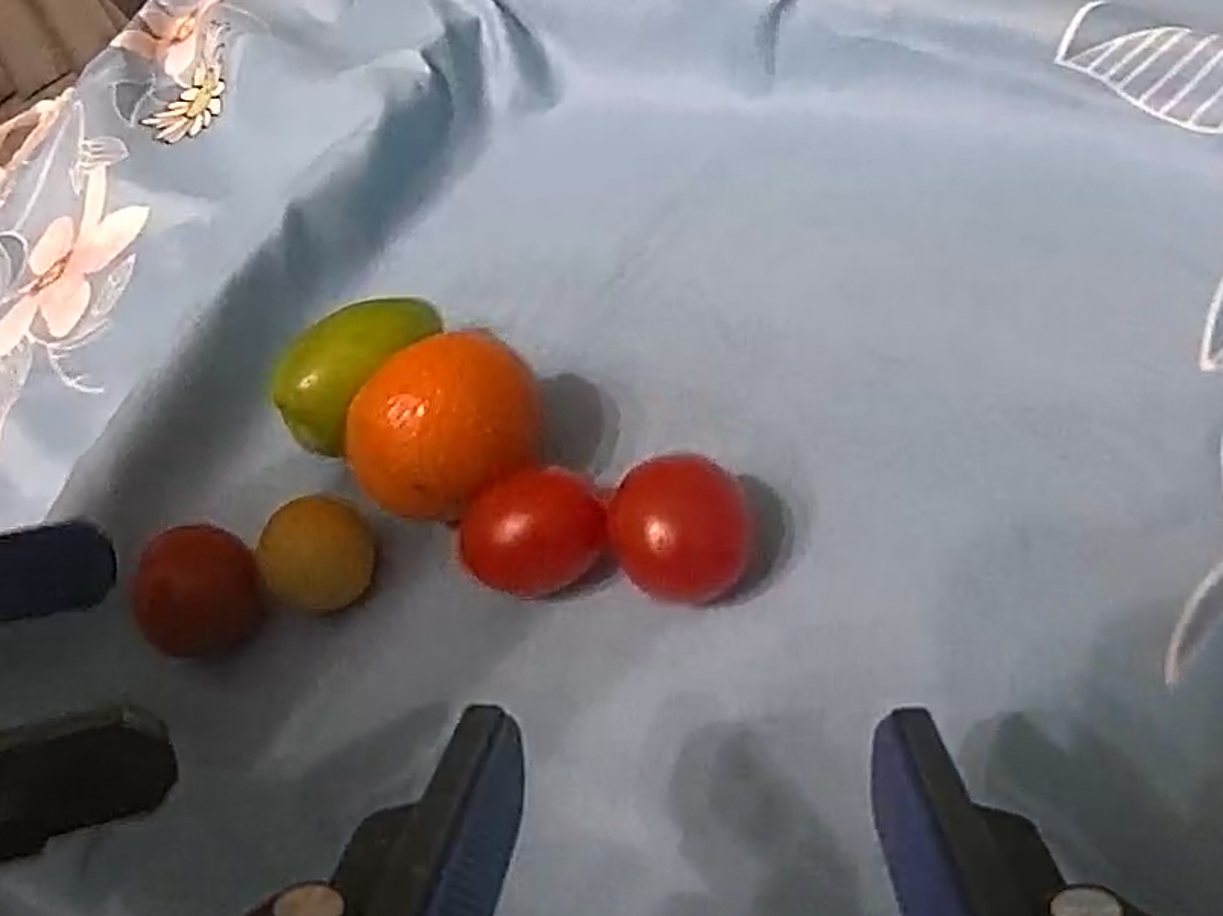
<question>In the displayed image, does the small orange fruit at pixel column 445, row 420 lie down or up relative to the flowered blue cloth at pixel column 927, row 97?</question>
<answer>Down</answer>
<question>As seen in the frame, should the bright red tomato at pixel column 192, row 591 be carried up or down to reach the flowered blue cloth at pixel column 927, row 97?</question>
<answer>Up</answer>
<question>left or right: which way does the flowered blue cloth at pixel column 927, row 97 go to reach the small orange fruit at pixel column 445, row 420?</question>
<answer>Left</answer>
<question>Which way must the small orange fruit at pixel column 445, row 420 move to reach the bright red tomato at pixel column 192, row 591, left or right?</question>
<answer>Left</answer>
